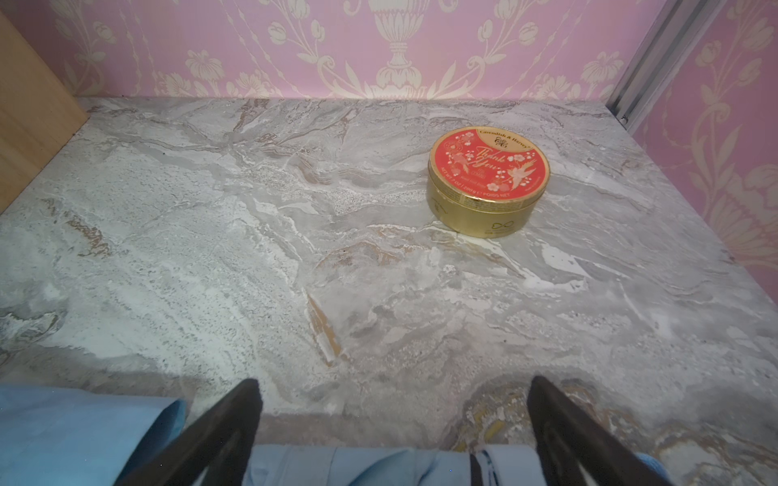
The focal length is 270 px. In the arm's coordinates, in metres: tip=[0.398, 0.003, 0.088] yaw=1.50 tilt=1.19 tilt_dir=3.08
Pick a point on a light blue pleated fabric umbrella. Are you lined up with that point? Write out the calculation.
Light blue pleated fabric umbrella: at (379, 467)
Going straight down, the gripper lands at: (391, 432)
Offset right in the image ≈ -0.004 m
Offset up in the image ≈ -0.016 m
Image right, in the arm's axes = (cos(yaw), sin(yaw)) = (cos(1.50), sin(1.50)) = (0.071, 0.997)
Image up, in the arm's axes = (-sin(yaw), cos(yaw)) = (-0.997, 0.071)
Move = offset right × image right + offset up × image up = -0.004 × (0.071, 0.997) + (-0.016) × (-0.997, 0.071) = (0.016, -0.005) m
New position = tip + move = (0.398, 0.003) + (0.016, -0.005) = (0.414, -0.002) m
Length of the move = √(0.016² + (-0.005)²) = 0.017 m
Lined up (within 0.02 m)? 0.017 < 0.02, so yes
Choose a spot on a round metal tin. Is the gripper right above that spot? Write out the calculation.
Round metal tin: at (488, 180)
Going straight down, the gripper lands at: (391, 432)
Offset right in the image ≈ 0.077 m
Offset up in the image ≈ 0.150 m
Image right, in the arm's axes = (cos(yaw), sin(yaw)) = (cos(1.50), sin(1.50)) = (0.071, 0.997)
Image up, in the arm's axes = (-sin(yaw), cos(yaw)) = (-0.997, 0.071)
Move = offset right × image right + offset up × image up = 0.077 × (0.071, 0.997) + 0.150 × (-0.997, 0.071) = (-0.144, 0.087) m
New position = tip + move = (0.398, 0.003) + (-0.144, 0.087) = (0.254, 0.090) m
Length of the move = √((-0.144)² + 0.087²) = 0.168 m
Lined up (within 0.02 m)? 0.168 ≥ 0.02, so no
